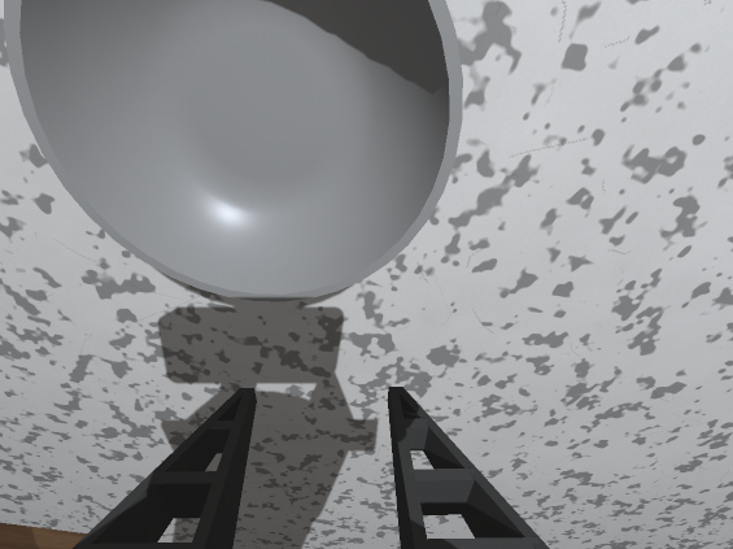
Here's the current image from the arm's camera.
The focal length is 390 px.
Operator: Find the distance between the surface at x=1, y=487 and the camera. No need to be exact. Reply in plain English.
Robot: The z-distance from the camera to the surface at x=1, y=487 is 10 inches.
Operator: How far is the surface at x=533, y=466 to the bowl at x=244, y=118? No need to be exact. Reply in plain English.
Robot: The segment joining the surface at x=533, y=466 and the bowl at x=244, y=118 has a length of 10 inches.
Operator: Answer this for the image: the bowl at x=244, y=118 closer to the camera than the surface at x=533, y=466? Yes or no?
Robot: Yes
Operator: From the camera's point of view, how much farther is the surface at x=382, y=484 than the surface at x=526, y=399? No need to be exact. Reply in plain English.
Robot: The extra depth of the surface at x=382, y=484 over the surface at x=526, y=399 is 2 inches.
Operator: Now find how far the surface at x=382, y=484 is from the surface at x=1, y=487. No need to be exact. Reply in plain English.
Robot: A straight line from the surface at x=1, y=487 to the surface at x=382, y=484 would be 10 inches long.
Operator: Say whether the surface at x=53, y=461 is located less than 5.4 inches from the camera that shot this. Yes or no?
Robot: No
Operator: What's the depth of the surface at x=562, y=127 in this frame? No need to be exact. Reply in plain English.
Robot: From the lens, the surface at x=562, y=127 is about 5 inches away.
Operator: How far does the surface at x=510, y=149 lie from the point of view of this shot? No need to be exact. Reply in plain English.
Robot: The image puts the surface at x=510, y=149 at a depth of 5 inches.
